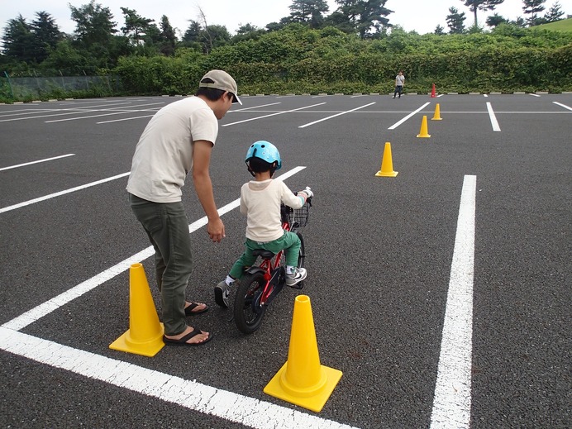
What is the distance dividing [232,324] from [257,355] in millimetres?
419

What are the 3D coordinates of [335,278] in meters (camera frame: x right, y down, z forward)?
(0.42, 0.55, 3.38)

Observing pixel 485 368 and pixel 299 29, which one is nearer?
pixel 485 368

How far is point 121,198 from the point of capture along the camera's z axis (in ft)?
18.5

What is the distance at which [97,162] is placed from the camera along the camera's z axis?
26.2ft

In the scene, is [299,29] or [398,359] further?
[299,29]

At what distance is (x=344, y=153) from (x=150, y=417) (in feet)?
22.5

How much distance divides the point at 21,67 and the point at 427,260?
6286 cm

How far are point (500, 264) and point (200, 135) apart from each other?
2.81m

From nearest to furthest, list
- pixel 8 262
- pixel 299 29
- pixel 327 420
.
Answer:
pixel 327 420 < pixel 8 262 < pixel 299 29

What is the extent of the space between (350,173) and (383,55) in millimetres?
26983

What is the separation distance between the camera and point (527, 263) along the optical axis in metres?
3.46

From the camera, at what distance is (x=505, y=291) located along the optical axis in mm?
3047

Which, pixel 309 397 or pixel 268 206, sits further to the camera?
pixel 268 206

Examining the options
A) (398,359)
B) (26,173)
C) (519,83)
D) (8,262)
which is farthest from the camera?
(519,83)

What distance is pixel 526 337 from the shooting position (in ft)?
8.27

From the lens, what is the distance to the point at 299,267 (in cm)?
326

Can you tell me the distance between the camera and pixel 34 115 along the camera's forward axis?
18328 mm

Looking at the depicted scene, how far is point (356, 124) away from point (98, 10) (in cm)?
6690

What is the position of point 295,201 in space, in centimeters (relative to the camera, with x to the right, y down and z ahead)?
(7, -9, 281)

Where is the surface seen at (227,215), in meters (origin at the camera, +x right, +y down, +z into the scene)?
(-0.73, 0.01, 4.89)

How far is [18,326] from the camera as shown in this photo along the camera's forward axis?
2.82 meters

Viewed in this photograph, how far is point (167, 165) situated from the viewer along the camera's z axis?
2.32 m
